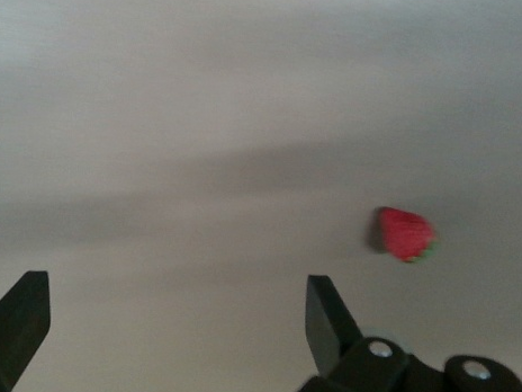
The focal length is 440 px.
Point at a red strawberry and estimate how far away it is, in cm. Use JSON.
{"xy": [408, 235], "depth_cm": 27.3}
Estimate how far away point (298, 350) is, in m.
0.318
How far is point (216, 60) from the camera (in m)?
0.262
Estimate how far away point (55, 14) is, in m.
0.250
